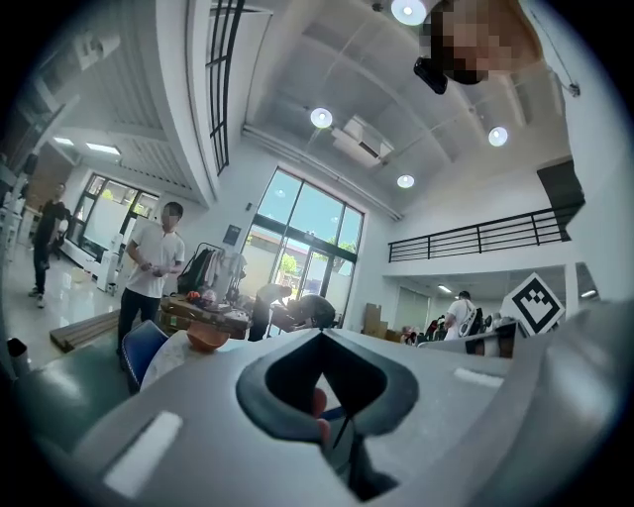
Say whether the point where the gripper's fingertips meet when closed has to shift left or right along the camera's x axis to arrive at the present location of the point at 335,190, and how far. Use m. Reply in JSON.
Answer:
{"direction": "right", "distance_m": 0.513}

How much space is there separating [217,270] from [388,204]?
19.001ft

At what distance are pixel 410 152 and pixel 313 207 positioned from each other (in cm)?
352.6

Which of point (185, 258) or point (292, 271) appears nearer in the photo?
point (185, 258)

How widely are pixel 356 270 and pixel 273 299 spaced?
2.968 metres

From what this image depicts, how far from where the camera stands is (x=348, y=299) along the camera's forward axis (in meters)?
4.527

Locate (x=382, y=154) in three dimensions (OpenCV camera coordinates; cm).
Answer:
(171.1, -271.3, 337.1)

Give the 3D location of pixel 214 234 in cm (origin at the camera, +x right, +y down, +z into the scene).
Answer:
(-229.5, -49.2, 290.3)

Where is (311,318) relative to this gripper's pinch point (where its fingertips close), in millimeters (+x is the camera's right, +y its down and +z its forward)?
(-115, 883, 2051)

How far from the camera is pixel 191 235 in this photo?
266.5 centimetres

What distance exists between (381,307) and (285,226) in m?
4.122

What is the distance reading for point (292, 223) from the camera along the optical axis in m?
4.051

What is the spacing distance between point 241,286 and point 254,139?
153.60 inches

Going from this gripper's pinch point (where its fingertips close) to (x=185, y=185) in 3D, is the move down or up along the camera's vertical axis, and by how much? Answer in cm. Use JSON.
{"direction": "up", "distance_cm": 164.5}

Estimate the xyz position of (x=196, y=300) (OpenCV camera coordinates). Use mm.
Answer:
(-1880, 682, 1889)

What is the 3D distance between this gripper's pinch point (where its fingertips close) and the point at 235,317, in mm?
2438

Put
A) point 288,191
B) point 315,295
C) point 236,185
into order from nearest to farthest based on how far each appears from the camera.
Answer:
point 315,295 < point 236,185 < point 288,191

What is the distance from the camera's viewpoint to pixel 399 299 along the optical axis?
5.337 m

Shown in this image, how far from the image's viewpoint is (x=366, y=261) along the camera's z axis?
4.700 meters

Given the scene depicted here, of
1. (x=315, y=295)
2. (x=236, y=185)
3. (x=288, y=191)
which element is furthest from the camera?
(x=288, y=191)

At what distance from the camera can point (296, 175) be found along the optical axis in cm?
418.4

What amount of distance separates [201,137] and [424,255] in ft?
18.198

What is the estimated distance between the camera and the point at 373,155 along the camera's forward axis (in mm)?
3023

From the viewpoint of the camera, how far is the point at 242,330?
1978 millimetres

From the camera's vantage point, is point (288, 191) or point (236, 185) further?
point (288, 191)

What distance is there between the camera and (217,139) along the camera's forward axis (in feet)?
6.828
